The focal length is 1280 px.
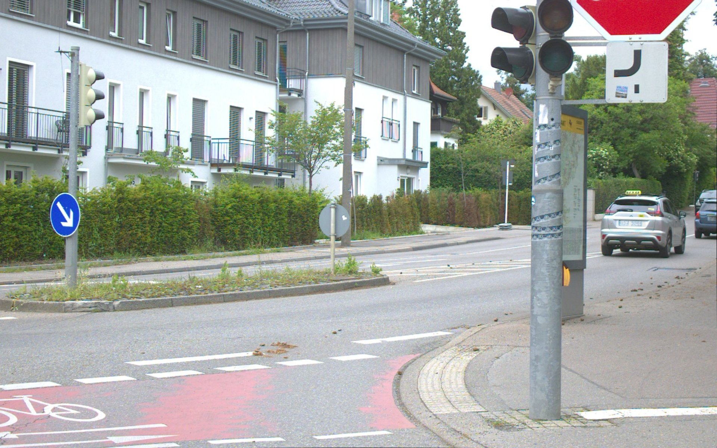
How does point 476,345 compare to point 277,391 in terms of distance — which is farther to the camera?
point 476,345

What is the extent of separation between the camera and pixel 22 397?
9820 millimetres

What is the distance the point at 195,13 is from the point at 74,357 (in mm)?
36179

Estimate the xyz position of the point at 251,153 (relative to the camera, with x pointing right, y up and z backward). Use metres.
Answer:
(-4.21, 2.64, -51.38)

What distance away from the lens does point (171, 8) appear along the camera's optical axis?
45559 mm

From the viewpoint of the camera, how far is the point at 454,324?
52.1 feet

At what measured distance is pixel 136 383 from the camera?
35.0 feet

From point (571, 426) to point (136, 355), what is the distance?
5.08m

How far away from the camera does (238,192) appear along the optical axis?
41290 mm

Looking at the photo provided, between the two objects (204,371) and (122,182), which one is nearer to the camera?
(204,371)

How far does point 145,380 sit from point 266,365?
1441mm

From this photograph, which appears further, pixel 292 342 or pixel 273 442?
pixel 292 342

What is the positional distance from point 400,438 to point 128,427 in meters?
1.84

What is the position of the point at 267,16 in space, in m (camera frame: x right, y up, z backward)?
(-3.59, 8.15, -51.82)

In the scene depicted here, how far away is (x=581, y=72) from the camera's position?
8661 mm

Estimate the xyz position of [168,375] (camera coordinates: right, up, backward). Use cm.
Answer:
(-165, -136, -1126)

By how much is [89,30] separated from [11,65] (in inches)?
165

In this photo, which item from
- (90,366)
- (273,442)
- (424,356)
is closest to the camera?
(273,442)

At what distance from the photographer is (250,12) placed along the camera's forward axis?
5057cm

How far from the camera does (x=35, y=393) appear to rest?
9980 millimetres

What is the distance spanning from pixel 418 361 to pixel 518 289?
31.5ft

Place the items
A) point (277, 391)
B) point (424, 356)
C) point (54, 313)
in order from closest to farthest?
point (277, 391) < point (424, 356) < point (54, 313)

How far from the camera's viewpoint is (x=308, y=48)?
197 feet
